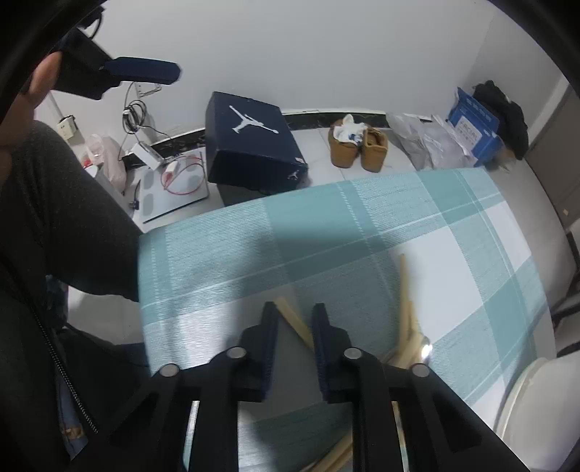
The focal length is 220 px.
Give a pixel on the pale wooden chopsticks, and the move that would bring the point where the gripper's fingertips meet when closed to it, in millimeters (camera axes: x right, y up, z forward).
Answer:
(405,305), offset (64, 5, -8)

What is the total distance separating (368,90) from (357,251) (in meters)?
0.868

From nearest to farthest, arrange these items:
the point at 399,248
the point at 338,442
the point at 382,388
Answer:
1. the point at 382,388
2. the point at 338,442
3. the point at 399,248

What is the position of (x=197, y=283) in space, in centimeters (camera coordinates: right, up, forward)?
(-6.0, -1.9, 12.5)

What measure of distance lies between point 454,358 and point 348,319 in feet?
0.288

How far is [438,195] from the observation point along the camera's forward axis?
0.167 meters

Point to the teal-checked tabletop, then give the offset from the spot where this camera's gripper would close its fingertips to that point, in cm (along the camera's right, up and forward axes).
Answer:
[362, 225], offset (4.4, 5.4, 1.8)

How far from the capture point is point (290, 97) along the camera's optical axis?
66.6 cm

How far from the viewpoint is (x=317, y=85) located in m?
0.639

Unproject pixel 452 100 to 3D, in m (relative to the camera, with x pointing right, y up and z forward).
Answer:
(0.783, 0.760, 0.726)

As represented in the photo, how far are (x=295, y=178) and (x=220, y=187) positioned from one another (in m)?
0.197

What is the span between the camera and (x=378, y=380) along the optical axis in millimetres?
62

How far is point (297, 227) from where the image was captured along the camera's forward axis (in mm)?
143

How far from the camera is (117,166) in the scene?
1.863ft

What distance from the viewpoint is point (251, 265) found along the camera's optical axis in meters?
0.132

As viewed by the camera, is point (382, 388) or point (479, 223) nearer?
point (382, 388)

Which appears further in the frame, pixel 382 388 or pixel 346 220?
pixel 346 220

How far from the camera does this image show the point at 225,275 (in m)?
0.128

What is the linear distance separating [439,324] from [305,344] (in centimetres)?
9.1
